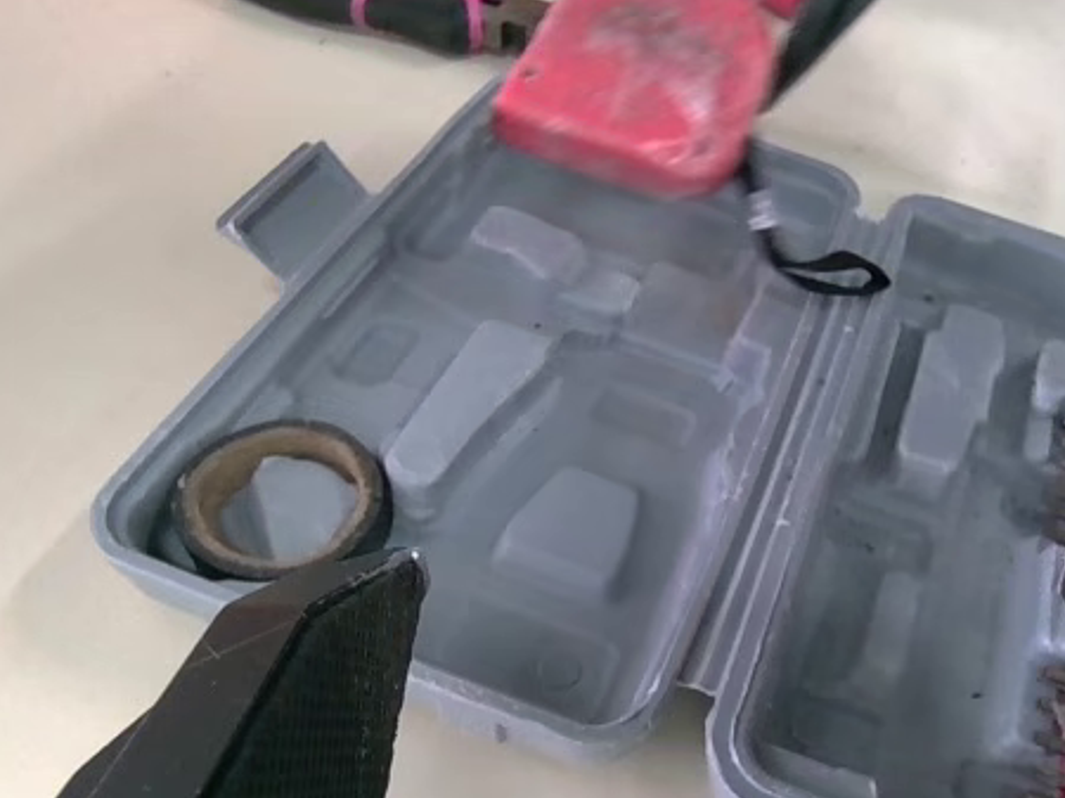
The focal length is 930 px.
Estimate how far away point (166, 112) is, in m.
0.289
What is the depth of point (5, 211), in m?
0.252
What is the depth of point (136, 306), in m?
0.236
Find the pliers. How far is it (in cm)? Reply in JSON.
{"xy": [460, 5], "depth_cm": 32.1}
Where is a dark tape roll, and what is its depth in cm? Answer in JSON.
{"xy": [218, 472], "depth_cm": 19.9}
